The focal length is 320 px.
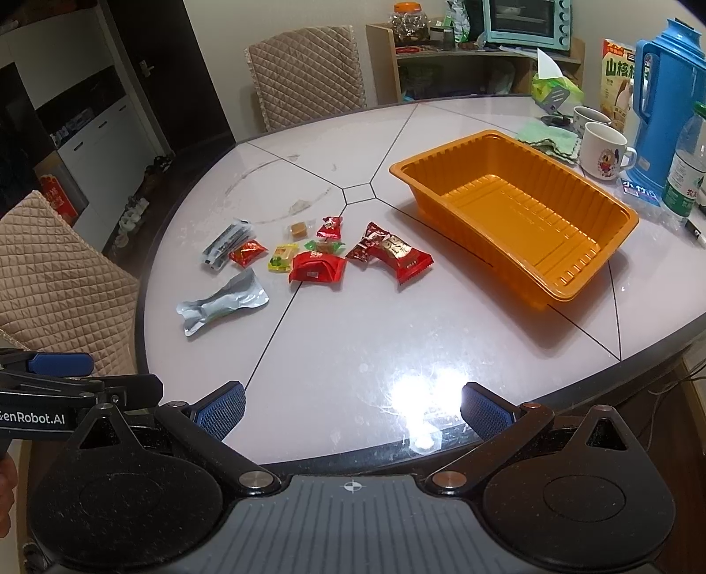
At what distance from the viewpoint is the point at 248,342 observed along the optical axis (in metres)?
0.36

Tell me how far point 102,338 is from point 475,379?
1045 mm

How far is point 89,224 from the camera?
5.601ft

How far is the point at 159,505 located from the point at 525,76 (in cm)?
157.0

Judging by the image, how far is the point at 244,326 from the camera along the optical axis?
37.4 centimetres

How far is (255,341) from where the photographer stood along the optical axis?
1.178ft

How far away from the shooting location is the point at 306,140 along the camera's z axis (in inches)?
25.53

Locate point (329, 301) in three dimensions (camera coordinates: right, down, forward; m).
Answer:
(-0.025, -0.004, 0.375)

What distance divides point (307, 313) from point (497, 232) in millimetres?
260

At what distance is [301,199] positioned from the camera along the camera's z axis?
509mm

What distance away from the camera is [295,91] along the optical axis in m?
1.12

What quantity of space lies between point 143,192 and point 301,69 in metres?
1.96

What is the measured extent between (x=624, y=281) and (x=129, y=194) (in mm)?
3032

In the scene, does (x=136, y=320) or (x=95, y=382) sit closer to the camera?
(x=95, y=382)

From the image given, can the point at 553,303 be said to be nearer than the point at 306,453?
No

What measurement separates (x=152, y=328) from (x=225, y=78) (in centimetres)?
136.9

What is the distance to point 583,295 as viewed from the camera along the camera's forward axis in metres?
0.32

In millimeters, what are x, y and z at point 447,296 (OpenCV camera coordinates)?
(104, -9, 352)

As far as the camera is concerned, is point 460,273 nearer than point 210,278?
Yes

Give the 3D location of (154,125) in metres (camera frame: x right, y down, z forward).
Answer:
(-1.918, -1.744, 2.437)

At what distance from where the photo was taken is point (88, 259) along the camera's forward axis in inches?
30.96

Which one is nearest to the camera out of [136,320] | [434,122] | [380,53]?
[136,320]

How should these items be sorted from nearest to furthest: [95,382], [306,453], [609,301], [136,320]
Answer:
1. [95,382]
2. [306,453]
3. [609,301]
4. [136,320]
